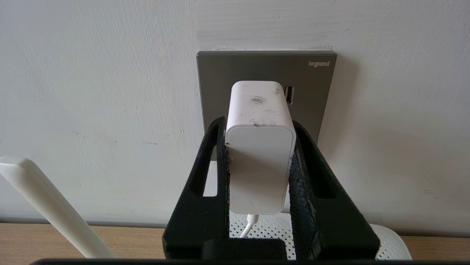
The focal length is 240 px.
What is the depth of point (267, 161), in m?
0.108
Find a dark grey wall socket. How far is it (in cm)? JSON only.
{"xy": [256, 66], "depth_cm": 14.3}
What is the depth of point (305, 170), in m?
0.090
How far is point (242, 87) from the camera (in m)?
0.127
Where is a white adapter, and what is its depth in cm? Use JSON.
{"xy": [260, 147], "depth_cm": 10.3}
